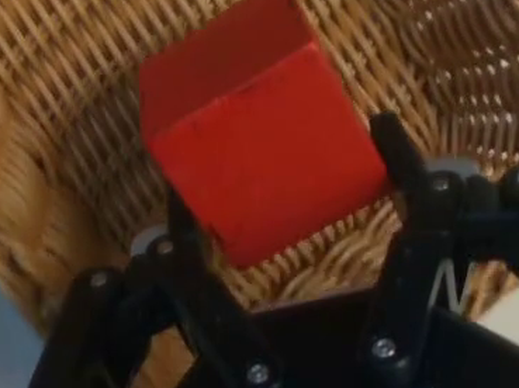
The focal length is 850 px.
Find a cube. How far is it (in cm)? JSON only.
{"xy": [259, 151], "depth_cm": 19.2}
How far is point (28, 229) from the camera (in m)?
0.259
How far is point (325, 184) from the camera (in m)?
0.199
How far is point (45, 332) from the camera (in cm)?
25.2
